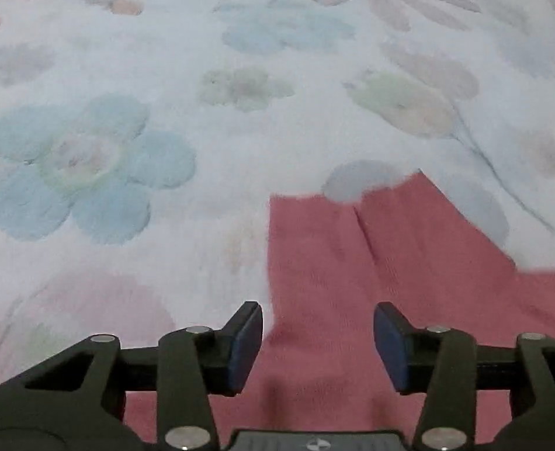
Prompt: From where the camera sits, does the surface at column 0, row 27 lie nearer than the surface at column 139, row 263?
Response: Nope.

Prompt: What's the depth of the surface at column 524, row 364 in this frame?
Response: 76 mm.

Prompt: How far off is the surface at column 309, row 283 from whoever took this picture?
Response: 241 mm.

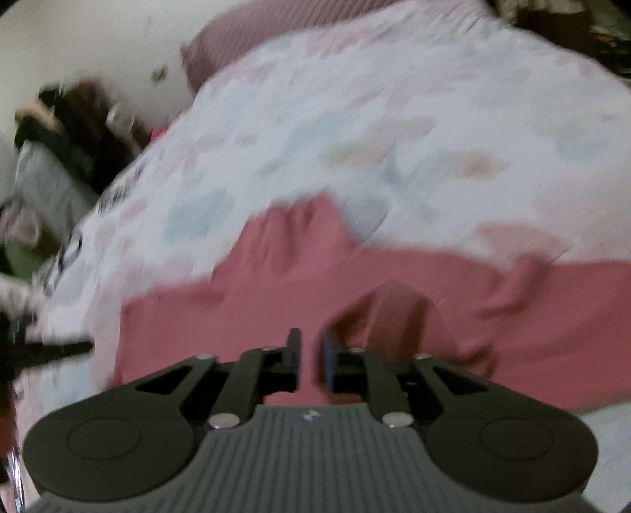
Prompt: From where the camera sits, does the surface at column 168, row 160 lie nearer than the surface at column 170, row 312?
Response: Nope.

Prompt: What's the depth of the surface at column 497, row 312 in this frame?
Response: 178 mm.

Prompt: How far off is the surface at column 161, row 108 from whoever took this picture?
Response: 2100 mm.

